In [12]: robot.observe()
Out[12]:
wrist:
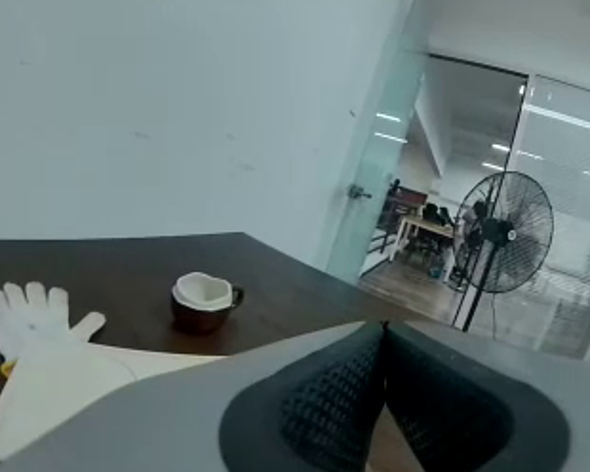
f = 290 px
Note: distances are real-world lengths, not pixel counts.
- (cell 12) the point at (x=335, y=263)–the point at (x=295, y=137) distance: 1.03 meters.
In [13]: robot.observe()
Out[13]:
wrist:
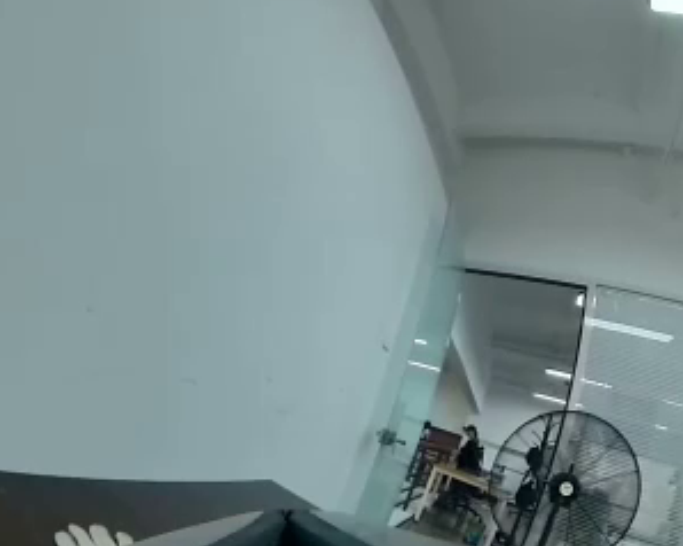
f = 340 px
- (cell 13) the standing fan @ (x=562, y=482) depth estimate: 1.58 meters.
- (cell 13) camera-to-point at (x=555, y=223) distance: 2.74 meters.
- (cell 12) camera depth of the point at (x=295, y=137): 1.22 meters.
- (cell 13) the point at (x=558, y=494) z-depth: 1.57 meters.
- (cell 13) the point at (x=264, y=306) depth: 0.97 meters.
